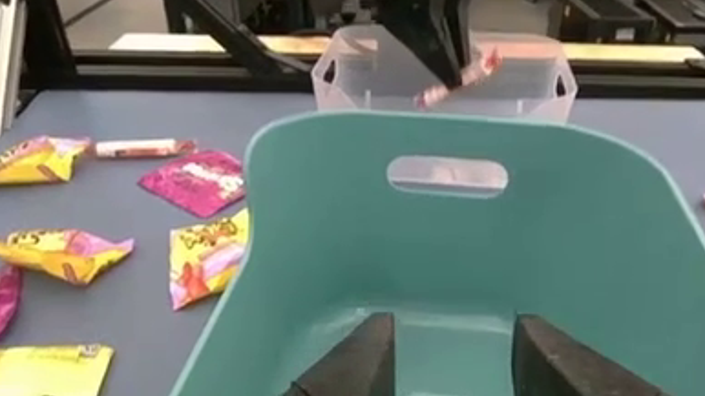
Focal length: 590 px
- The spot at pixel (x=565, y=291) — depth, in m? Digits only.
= 0.297
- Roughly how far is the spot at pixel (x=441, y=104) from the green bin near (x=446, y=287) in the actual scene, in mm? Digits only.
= 292
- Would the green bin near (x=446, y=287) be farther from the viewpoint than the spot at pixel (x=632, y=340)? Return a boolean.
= true
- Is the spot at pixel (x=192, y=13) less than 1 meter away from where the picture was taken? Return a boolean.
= true
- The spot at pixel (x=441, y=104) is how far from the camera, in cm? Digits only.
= 57.8
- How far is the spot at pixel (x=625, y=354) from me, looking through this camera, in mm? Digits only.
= 252
